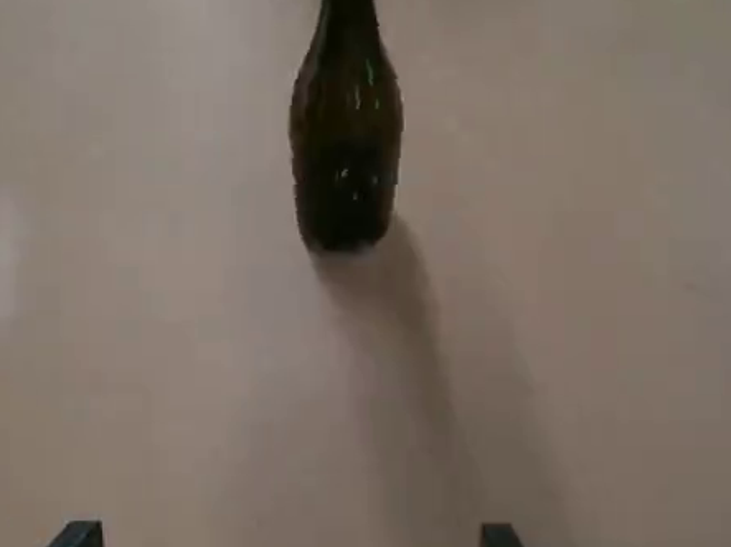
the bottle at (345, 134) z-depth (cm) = 45.9
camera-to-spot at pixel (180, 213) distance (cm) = 58.3
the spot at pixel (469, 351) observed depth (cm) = 52.3
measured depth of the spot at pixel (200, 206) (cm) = 58.8
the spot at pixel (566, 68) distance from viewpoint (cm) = 69.6
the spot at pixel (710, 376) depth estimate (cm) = 52.1
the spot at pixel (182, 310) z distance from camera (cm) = 53.1
